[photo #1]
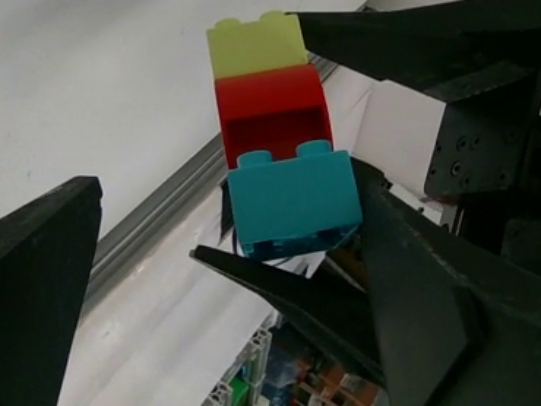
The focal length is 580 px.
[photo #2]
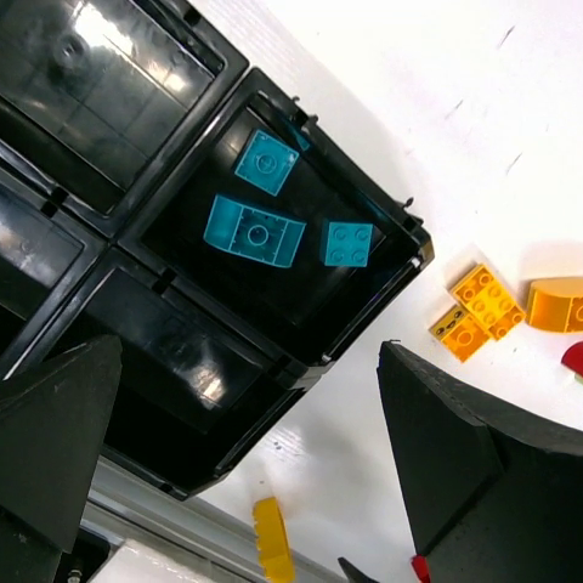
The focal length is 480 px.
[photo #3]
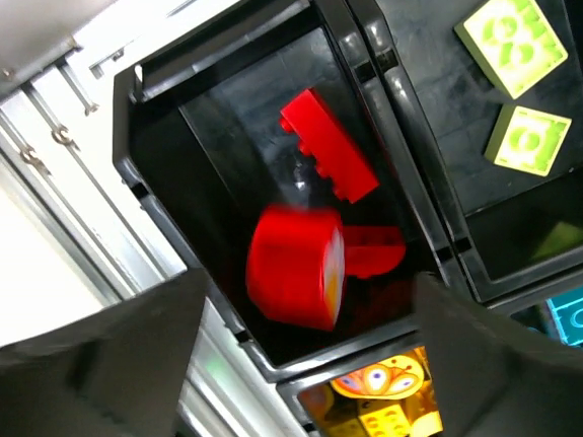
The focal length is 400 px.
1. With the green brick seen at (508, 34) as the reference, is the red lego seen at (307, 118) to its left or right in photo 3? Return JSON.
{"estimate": "left"}
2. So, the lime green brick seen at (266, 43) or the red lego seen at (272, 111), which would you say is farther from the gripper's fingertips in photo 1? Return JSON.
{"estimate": "lime green brick"}
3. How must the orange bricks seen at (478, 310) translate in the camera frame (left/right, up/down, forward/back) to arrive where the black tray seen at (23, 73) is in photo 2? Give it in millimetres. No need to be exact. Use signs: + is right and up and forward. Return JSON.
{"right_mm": -319, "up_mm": 150, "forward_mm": -79}
